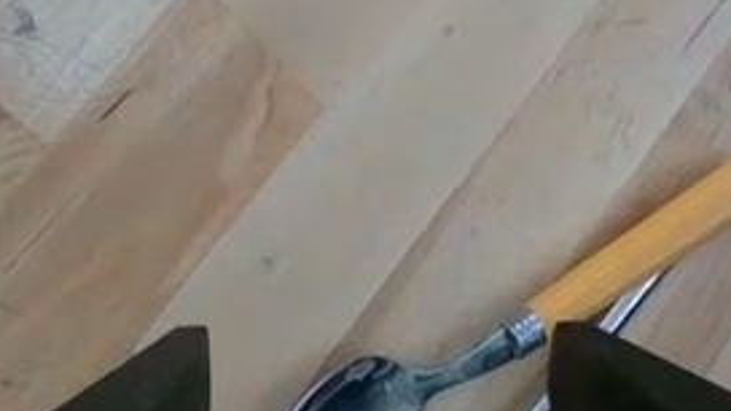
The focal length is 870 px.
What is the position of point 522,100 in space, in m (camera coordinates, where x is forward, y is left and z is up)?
(0.236, -0.041, 0.028)

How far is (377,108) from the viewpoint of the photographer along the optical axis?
0.213m

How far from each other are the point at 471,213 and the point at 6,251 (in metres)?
0.118

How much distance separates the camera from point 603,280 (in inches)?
9.69

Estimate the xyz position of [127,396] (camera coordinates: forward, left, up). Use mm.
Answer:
(82, 23, -18)

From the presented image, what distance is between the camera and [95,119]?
180mm

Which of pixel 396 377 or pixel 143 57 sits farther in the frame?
pixel 396 377

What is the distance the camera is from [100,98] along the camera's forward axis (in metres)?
0.180

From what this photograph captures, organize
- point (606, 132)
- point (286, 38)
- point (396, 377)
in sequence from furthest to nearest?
point (606, 132) → point (396, 377) → point (286, 38)

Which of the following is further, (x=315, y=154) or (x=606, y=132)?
(x=606, y=132)

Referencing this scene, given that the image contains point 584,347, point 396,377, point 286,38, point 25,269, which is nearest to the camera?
point 584,347

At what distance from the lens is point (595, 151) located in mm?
251

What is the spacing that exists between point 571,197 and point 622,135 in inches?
0.97

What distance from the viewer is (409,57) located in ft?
0.708

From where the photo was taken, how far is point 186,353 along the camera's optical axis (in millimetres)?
96

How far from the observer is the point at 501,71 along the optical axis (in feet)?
0.755

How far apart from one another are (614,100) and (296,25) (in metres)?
0.101

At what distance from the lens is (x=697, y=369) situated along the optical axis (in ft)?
0.954

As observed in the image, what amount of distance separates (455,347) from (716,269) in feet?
0.333

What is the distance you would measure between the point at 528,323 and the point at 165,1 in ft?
0.411

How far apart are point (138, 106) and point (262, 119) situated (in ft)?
0.096

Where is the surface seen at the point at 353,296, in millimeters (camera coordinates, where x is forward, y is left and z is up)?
(220, 3, -23)

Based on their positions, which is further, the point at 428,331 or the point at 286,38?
the point at 428,331
